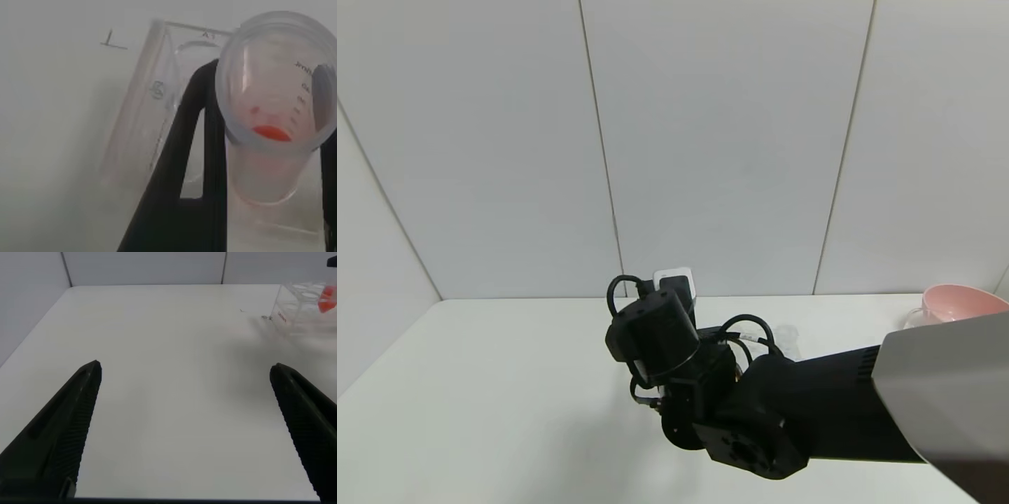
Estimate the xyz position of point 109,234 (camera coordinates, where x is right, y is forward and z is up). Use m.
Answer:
(-0.030, 0.225, -0.058)

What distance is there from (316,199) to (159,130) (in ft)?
0.33

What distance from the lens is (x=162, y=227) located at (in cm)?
7.6

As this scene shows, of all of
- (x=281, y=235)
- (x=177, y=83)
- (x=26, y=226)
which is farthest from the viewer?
(x=177, y=83)

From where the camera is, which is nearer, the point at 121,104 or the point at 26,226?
the point at 26,226

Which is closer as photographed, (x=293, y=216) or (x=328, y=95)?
(x=328, y=95)

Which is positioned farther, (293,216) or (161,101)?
(161,101)

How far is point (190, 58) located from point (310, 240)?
135mm

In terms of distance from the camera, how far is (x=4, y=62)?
0.914 ft

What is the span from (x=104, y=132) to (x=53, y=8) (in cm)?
10.8

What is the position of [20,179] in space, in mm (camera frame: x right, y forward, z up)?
(-82, 245, -30)

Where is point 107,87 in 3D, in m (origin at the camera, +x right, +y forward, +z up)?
(-0.037, 0.261, 0.025)

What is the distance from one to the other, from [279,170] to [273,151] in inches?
0.66

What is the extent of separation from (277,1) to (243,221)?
0.16m

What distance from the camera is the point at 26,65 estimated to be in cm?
27.5

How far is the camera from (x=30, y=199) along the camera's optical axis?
239mm

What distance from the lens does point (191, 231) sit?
74mm

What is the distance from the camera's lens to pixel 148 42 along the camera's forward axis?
0.27 m

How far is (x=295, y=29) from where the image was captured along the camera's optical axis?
97 millimetres

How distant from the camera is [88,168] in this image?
24.1cm

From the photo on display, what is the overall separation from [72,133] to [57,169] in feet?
0.08

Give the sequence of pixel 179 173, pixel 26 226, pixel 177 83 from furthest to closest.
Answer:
pixel 177 83 > pixel 26 226 > pixel 179 173

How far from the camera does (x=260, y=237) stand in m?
0.21
